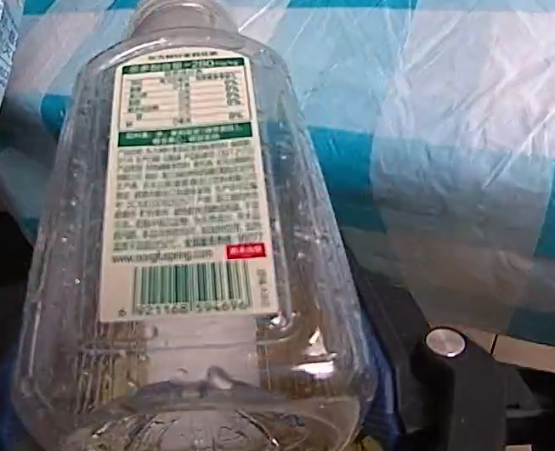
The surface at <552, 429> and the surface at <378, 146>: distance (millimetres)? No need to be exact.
The distance from the surface at <552, 429> to the surface at <378, 146> is 98 mm.
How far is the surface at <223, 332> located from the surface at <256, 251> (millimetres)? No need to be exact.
Measured in 3D, the distance from the surface at <223, 332> to the surface at <256, 251> is 15 mm.
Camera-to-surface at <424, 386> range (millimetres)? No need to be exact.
The distance from the camera to the surface at <424, 386> comes out to 83 mm.
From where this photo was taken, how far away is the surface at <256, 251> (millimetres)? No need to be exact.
The depth of the surface at <256, 251> is 85 mm.
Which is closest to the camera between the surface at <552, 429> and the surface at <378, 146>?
Comparing how far the surface at <552, 429> and the surface at <378, 146> are from the camera, the nearer is the surface at <552, 429>.
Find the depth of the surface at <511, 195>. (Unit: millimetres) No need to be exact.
The scene depth at the surface at <511, 195> is 138 mm.
